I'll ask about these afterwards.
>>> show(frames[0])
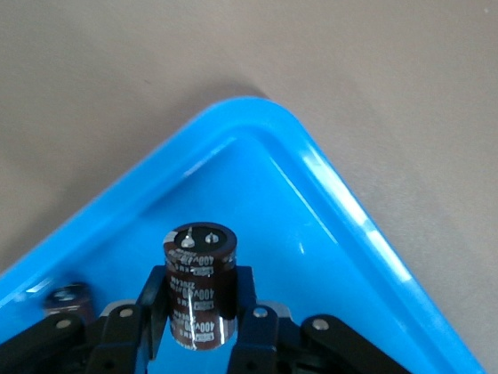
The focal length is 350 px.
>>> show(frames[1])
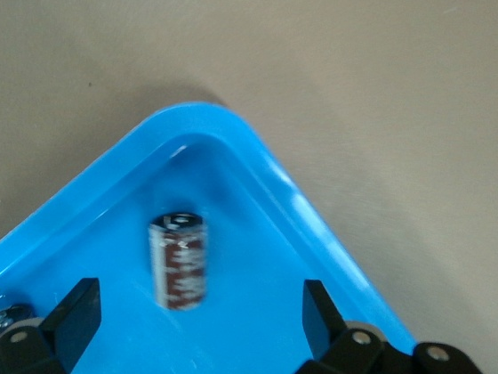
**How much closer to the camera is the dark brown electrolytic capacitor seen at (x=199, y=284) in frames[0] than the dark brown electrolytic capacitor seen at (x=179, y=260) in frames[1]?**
5.3 cm.

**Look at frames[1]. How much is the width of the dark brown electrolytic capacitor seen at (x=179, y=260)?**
2.9 cm.

